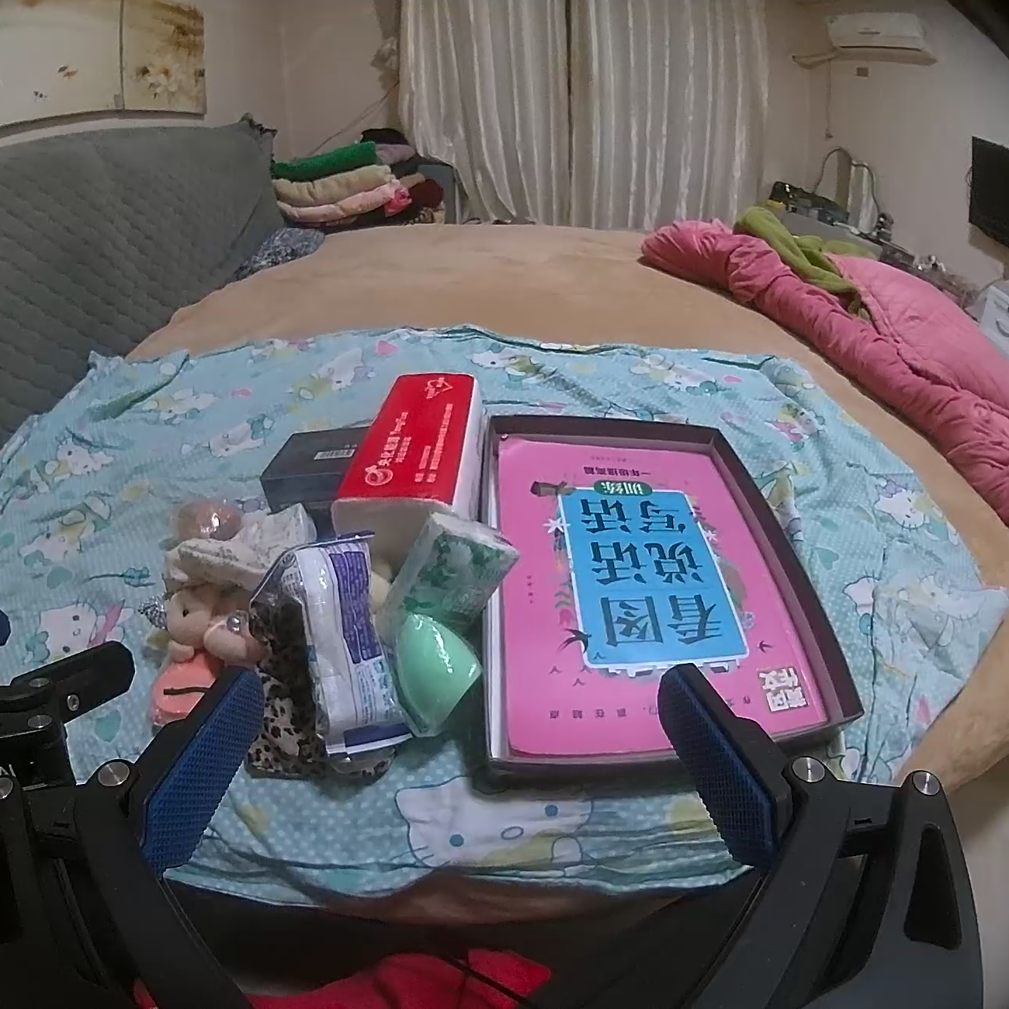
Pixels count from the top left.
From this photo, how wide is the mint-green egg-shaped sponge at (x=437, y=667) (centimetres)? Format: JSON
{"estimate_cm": 3.9}
